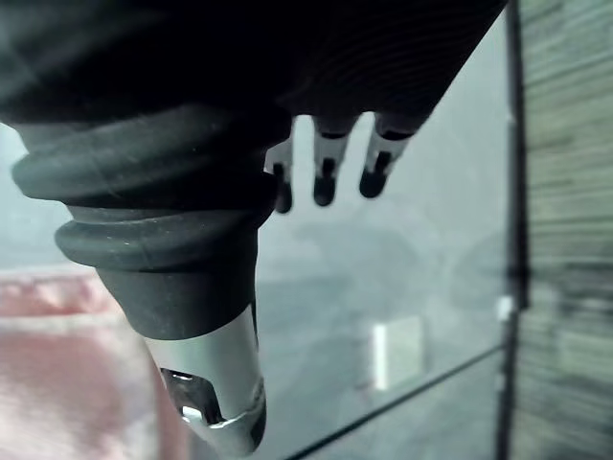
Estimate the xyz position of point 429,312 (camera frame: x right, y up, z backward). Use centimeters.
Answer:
(19.0, -10.4, -42.5)

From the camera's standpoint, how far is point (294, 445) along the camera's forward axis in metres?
0.292

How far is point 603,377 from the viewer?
0.501 m

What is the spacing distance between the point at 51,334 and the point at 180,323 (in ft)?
0.604

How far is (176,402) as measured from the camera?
81 millimetres

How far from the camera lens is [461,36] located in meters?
0.063

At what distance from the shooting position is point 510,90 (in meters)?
0.575

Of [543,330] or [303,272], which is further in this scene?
[543,330]

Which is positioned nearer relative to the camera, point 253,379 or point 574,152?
point 253,379

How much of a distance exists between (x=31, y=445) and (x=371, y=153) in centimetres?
27.3

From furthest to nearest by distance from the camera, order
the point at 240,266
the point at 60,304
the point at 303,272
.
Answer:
the point at 303,272
the point at 60,304
the point at 240,266

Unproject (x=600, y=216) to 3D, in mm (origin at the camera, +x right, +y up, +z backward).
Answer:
(522, 44, -496)

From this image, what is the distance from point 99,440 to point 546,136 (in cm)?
77.8

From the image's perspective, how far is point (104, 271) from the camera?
0.062 meters

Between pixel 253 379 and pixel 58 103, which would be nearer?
pixel 58 103

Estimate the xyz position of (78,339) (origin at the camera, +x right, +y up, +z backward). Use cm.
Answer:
(-14.9, -6.6, -19.5)

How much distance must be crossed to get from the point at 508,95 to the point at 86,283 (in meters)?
0.747

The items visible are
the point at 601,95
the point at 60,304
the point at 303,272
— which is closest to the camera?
the point at 60,304

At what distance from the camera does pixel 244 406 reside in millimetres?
88

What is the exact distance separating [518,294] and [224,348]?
69.3 cm

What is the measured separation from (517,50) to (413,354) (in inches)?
24.53

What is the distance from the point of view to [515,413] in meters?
0.574

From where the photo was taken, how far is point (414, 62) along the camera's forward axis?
6.8 centimetres
